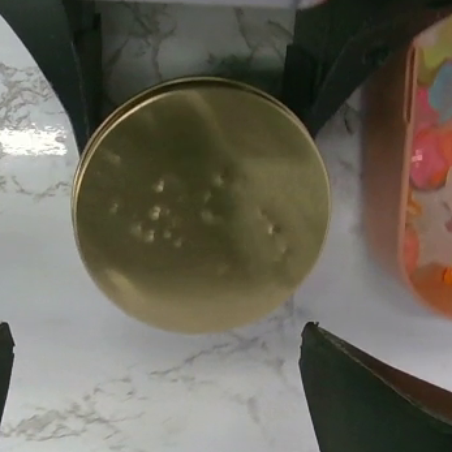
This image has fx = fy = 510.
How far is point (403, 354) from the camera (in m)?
0.261
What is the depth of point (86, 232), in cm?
16.0
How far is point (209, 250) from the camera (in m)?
0.164
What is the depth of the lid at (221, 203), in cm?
15.9
